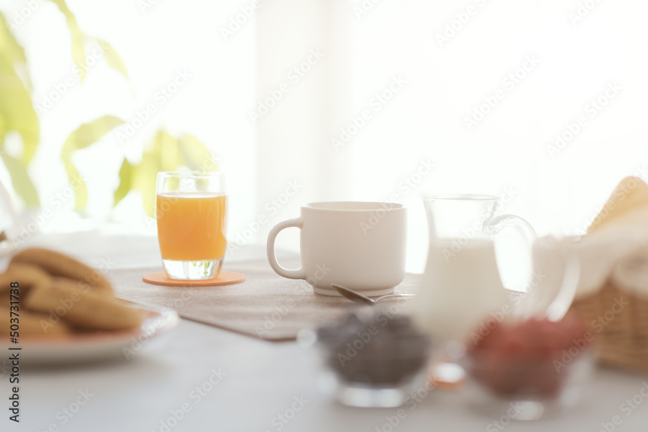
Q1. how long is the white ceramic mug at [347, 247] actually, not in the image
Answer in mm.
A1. ~133 mm

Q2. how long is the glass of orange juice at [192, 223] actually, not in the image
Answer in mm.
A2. ~115 mm

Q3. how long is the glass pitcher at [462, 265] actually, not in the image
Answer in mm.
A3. ~121 mm

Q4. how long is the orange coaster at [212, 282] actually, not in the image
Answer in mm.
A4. ~107 mm

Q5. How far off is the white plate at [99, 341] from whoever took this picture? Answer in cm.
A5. ~79.8 cm

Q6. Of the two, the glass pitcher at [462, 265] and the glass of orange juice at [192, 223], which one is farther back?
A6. the glass of orange juice

